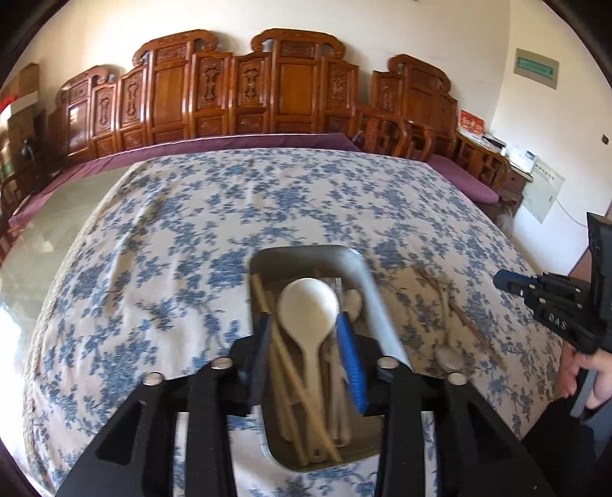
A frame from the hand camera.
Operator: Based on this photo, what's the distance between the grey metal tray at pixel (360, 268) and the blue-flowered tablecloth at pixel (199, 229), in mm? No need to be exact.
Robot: 247 mm
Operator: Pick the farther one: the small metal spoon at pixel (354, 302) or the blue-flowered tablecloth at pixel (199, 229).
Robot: the blue-flowered tablecloth
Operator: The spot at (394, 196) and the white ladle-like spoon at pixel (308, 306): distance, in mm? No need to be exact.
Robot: 380 mm
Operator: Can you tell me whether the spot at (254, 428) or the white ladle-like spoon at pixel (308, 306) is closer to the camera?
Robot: the spot at (254, 428)
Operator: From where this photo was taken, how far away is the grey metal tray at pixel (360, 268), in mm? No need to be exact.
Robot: 253 mm
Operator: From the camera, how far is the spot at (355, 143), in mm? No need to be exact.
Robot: 1113 mm
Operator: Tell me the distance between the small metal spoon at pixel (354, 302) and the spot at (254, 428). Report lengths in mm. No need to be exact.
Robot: 167 mm
